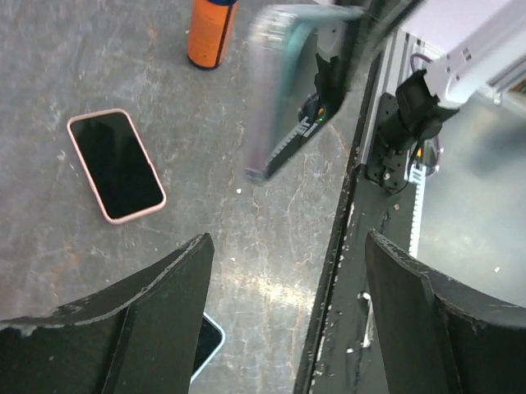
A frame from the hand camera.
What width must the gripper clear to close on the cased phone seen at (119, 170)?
7.6 cm
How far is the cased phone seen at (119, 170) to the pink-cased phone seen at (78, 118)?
8.8 cm
